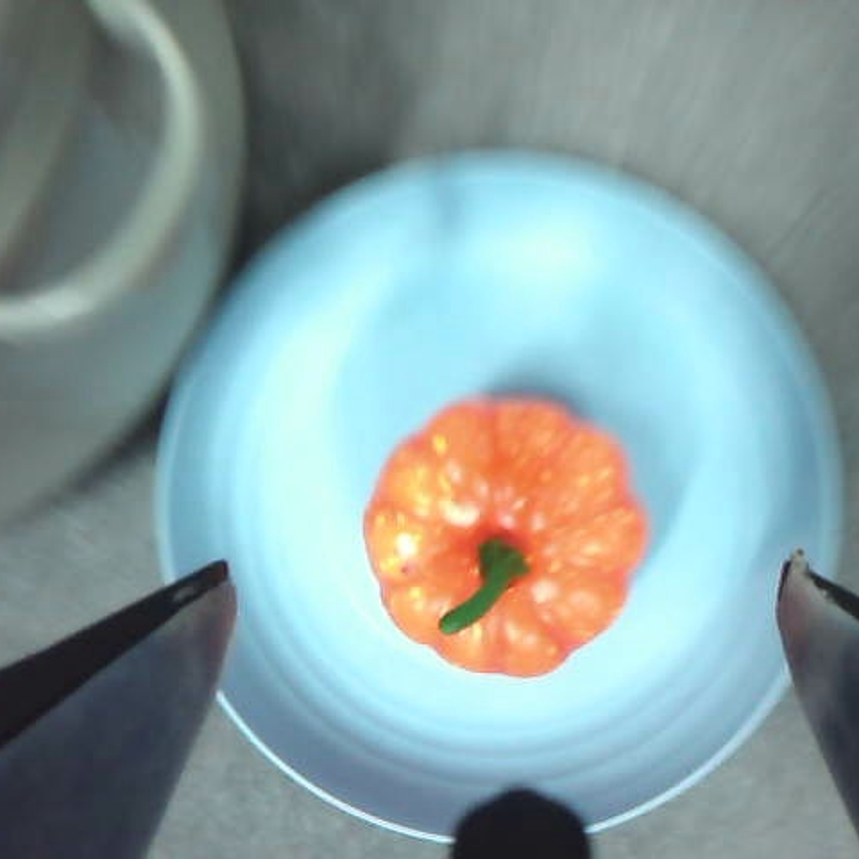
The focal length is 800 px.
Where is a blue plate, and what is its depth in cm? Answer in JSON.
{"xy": [331, 321], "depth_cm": 26.5}
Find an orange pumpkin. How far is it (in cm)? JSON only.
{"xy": [507, 534], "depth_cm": 20.7}
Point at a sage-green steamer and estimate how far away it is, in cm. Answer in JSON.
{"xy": [31, 213], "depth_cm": 15.8}
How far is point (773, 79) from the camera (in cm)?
27.4
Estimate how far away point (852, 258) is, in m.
0.268
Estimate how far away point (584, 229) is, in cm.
25.9
